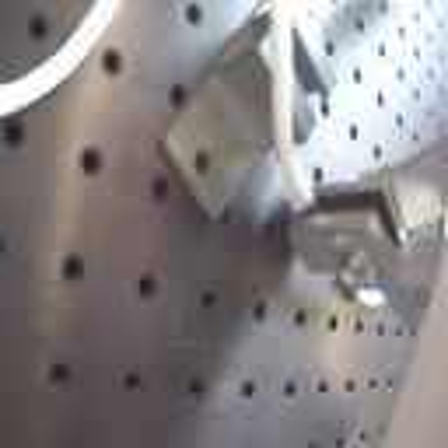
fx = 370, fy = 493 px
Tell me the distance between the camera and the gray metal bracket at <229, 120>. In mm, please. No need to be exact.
It's about 130 mm away.
